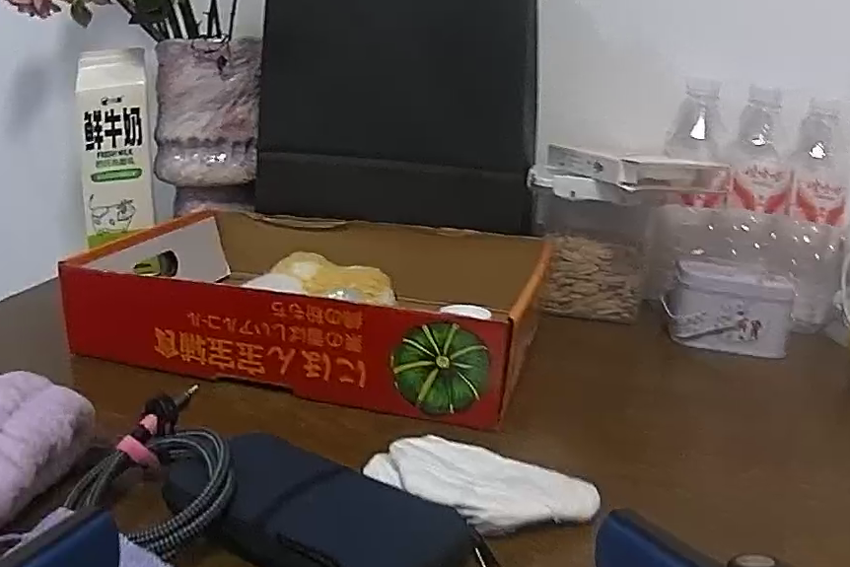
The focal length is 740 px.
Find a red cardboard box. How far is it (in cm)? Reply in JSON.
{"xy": [290, 351], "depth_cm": 45.5}
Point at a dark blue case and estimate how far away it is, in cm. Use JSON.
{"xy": [339, 524], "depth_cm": 29.3}
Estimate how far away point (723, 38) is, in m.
0.60
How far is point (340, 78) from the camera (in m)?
0.63
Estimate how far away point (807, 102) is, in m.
0.58
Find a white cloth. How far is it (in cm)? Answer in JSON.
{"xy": [482, 479], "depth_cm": 34.7}
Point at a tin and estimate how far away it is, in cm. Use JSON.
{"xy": [729, 307], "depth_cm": 54.9}
